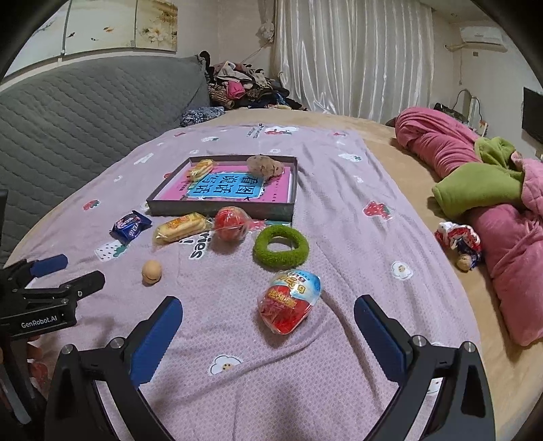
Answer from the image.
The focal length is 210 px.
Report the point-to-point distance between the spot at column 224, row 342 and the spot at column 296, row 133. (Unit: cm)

81.4 centimetres

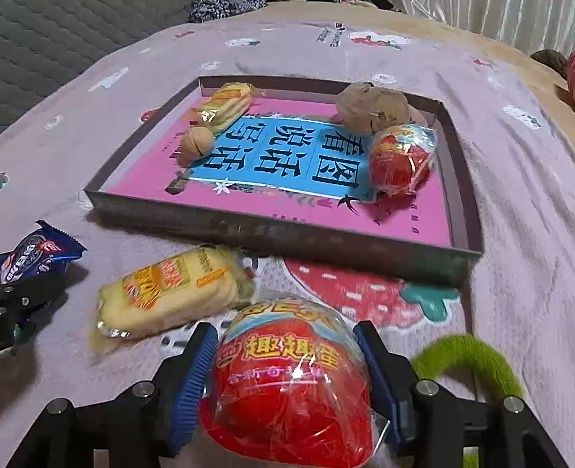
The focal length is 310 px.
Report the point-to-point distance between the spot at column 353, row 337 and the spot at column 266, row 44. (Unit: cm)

58.0 centimetres

